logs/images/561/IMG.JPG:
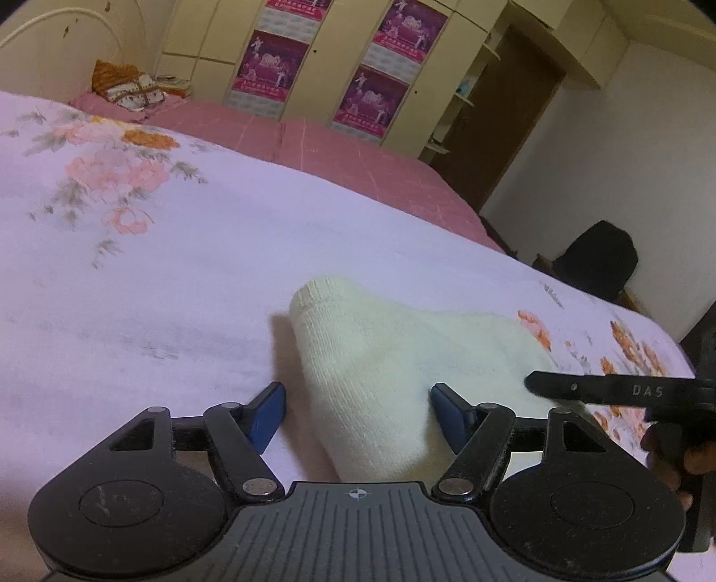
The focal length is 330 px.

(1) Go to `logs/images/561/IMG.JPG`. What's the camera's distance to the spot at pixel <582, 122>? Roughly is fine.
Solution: The camera sees the spot at pixel <582, 122> at a depth of 2324 millimetres.
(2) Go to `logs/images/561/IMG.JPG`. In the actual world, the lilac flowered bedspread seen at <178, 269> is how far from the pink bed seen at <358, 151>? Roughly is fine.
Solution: From the lilac flowered bedspread seen at <178, 269> to the pink bed seen at <358, 151> it is 1543 millimetres.
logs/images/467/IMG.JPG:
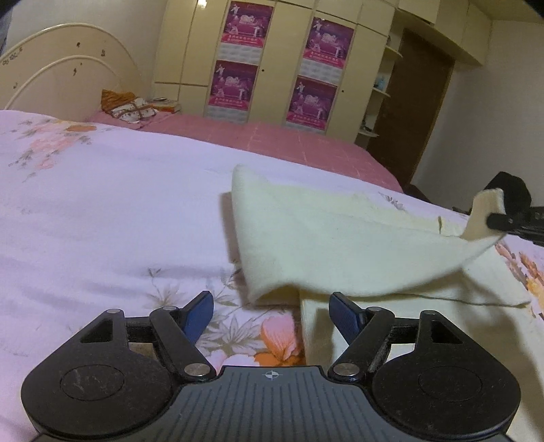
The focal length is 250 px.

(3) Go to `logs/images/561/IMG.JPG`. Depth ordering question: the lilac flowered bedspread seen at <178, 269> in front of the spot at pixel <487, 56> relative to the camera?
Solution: yep
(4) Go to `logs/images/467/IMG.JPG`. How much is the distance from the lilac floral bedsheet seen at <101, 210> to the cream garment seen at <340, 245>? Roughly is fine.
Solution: Going straight from the lilac floral bedsheet seen at <101, 210> to the cream garment seen at <340, 245> covers 214 millimetres.
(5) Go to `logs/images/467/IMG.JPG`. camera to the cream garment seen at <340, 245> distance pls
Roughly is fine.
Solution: The scene depth at the cream garment seen at <340, 245> is 192 millimetres.
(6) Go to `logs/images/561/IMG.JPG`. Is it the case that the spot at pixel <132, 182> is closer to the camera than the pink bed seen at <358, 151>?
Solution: yep
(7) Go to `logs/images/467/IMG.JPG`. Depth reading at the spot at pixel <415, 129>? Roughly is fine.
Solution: The spot at pixel <415, 129> lies at roughly 2799 millimetres from the camera.
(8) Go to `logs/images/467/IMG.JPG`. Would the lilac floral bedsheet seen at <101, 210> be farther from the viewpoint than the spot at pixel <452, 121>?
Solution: nope
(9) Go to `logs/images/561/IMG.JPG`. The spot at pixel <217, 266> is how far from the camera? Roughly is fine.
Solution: The depth of the spot at pixel <217, 266> is 210 millimetres.
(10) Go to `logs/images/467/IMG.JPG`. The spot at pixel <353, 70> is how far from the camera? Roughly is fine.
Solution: The depth of the spot at pixel <353, 70> is 1954 millimetres.
